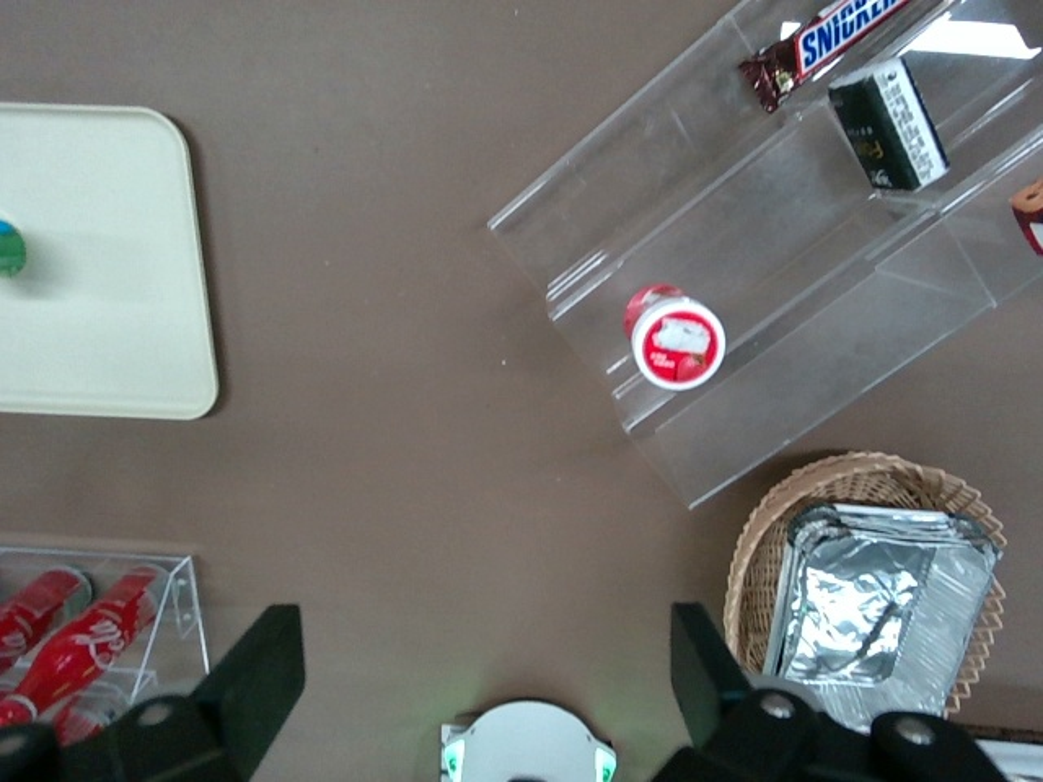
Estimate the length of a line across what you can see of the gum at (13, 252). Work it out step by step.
Actual span: about 4.2 cm
Opposite edges: (13, 227), (13, 276)
Apparent span = 276 - 227 = 49 px
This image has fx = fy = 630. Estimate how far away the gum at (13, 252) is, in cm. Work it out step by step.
Distance from the camera = focal length * actual span / apparent span = 630 * 4.2 / 49 = 54.0 cm
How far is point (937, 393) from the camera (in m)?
0.557
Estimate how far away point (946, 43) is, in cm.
46.7
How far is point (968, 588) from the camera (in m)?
0.528
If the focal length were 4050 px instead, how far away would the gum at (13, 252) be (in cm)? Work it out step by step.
Distance from the camera = focal length * actual span / apparent span = 4050 * 4.2 / 49 = 347.1 cm
